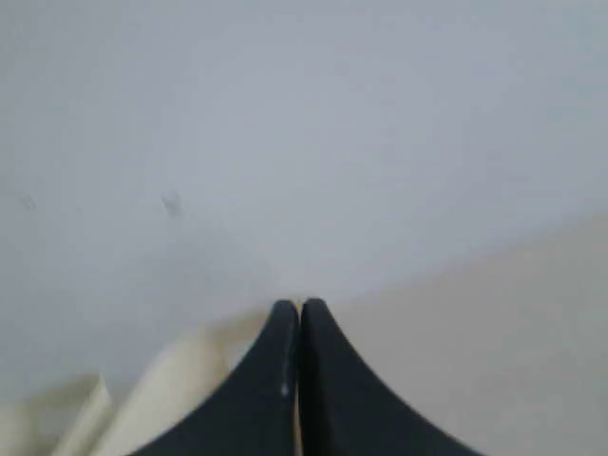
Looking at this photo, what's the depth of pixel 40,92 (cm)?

58.6 cm

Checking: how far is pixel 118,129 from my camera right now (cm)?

59.8 cm

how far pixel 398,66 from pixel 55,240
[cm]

50.8 cm

